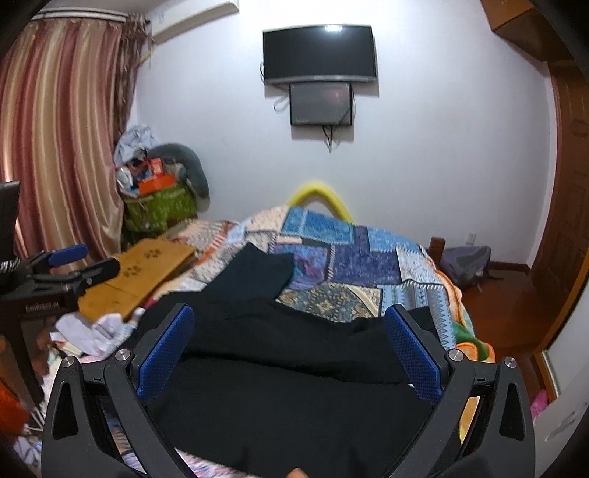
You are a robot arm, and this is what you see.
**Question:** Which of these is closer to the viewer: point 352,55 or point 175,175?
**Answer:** point 352,55

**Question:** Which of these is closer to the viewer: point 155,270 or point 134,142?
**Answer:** point 155,270

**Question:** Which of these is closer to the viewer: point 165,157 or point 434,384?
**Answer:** point 434,384

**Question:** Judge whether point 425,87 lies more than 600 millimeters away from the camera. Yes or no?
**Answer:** yes

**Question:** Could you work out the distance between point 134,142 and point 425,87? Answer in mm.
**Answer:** 2359 millimeters

